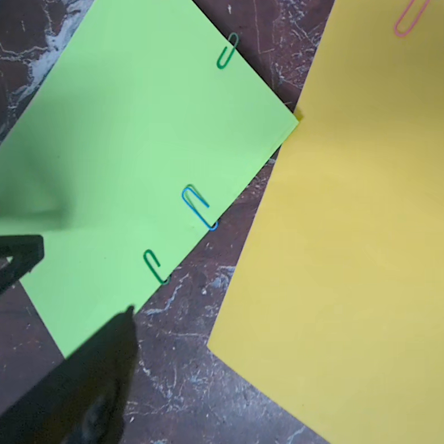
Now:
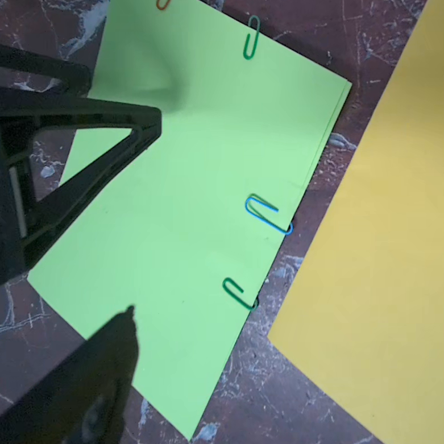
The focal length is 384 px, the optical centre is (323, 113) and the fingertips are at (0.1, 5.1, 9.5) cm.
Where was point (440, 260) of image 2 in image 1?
[352, 251]
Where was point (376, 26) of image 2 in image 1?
[286, 56]
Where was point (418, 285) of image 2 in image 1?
[336, 277]
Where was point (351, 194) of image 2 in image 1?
[274, 202]
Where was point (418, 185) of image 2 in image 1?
[329, 189]
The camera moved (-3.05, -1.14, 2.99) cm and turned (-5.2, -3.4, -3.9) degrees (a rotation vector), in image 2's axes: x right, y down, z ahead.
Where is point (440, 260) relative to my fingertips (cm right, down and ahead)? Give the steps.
Match in image 1: (352, 251)
Lens distortion: small
Corrected for the turn = (352, 251) rotated by (5.2, 3.4, 3.9) degrees = (366, 216)
Shift in x = 366 - 440 = -74 px
Pixels from centre = 366 - 323 = 43 px
Depth = (focal length * move right - pixels from centre * move ahead) / shift = (384 * (-3.05) - 43 * 2.99) / (-74) = (-1171.2 - 128.57) / (-74) = -1299.77 / (-74) = 17.6 cm
Right of the camera ~ 5.4 cm
Down from the camera ~ 6.3 cm
Offset = (right, down, depth) - fingertips = (5.4, 6.3, 17.6) - (0.1, 5.1, 9.5) = (5.3, 1.2, 8.1) cm
Between the fingers? no
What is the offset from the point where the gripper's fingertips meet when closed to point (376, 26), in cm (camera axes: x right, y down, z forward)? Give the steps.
Match in image 1: (286, 56)
Lens distortion: small
Corrected for the turn = (286, 56) rotated by (5.2, 3.4, 3.9) degrees = (314, 18)
Shift in x = 314 - 376 = -62 px
Pixels from centre = 314 - 323 = -9 px
Depth = (focal length * move right - pixels from centre * move ahead) / shift = (384 * (-3.05) - (-9) * 2.99) / (-62) = (-1171.2 - (-26.91)) / (-62) = -1144.29 / (-62) = 18.5 cm
Right of the camera ~ 2.5 cm
Down from the camera ~ -3.9 cm
Offset = (right, down, depth) - fingertips = (2.5, -3.9, 18.5) - (0.1, 5.1, 9.5) = (2.4, -9.0, 9.0) cm
Between the fingers? no
